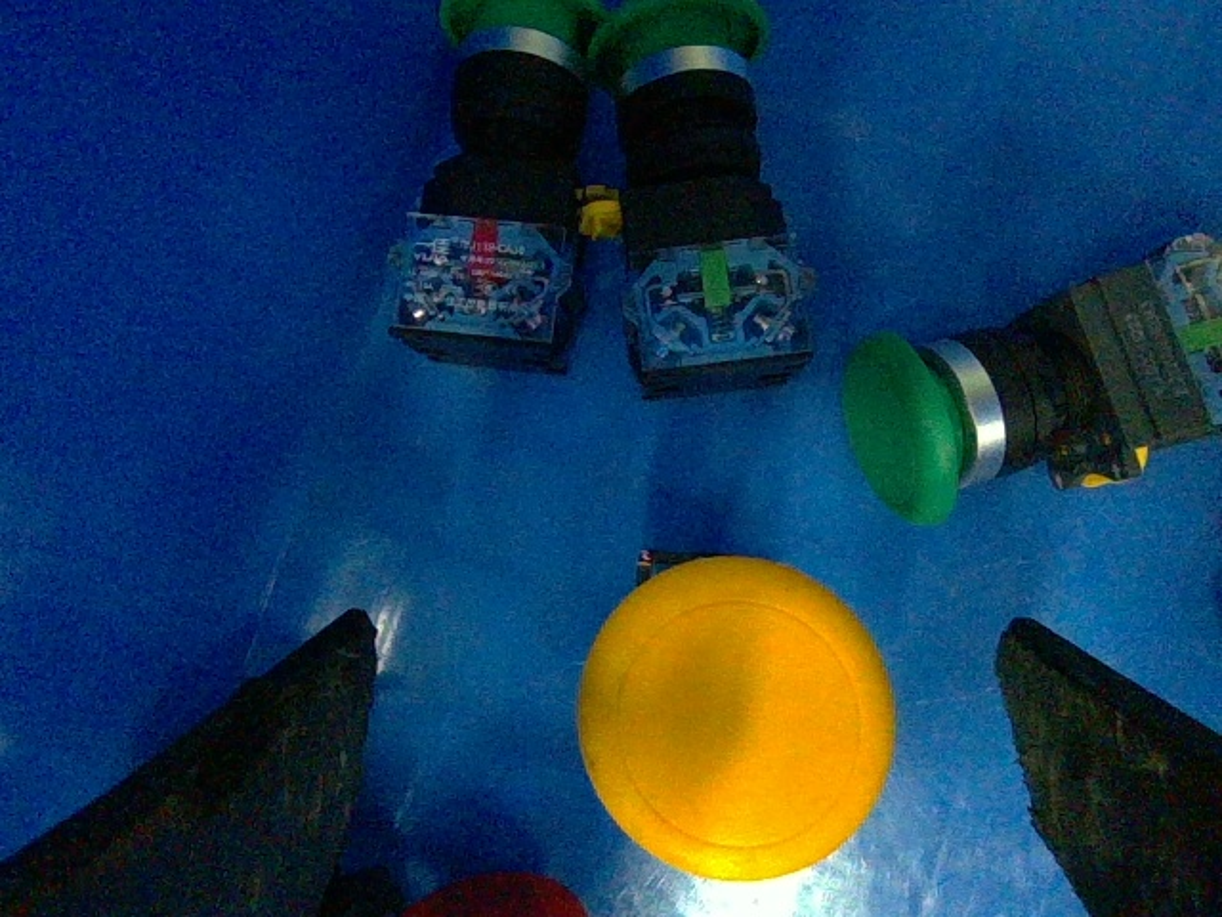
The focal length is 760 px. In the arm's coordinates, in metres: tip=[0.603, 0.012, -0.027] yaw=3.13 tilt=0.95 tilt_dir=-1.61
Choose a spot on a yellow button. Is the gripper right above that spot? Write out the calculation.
Yellow button: at (737, 715)
Where the gripper would land: (674, 626)
Error right in the image ~ 0.005 m
Error up in the image ~ -0.013 m
Image right, in the arm's axes = (cos(yaw), sin(yaw)) = (cos(3.13), sin(3.13)) = (-1.000, 0.012)
Image up, in the arm's axes = (-sin(yaw), cos(yaw)) = (-0.012, -1.000)
Move = error right * image right + error up * image up = 0.005 * (-1.000, 0.012) + (-0.013) * (-0.012, -1.000) = (-0.005, 0.013) m
Goal = tip + move = (0.603, 0.012) + (-0.005, 0.013) = (0.598, 0.025) m
Length of the move = sqrt((-0.005)**2 + 0.013**2) = 0.014 m
Lined up (within 0.02 m)? 0.014 < 0.02, so yes
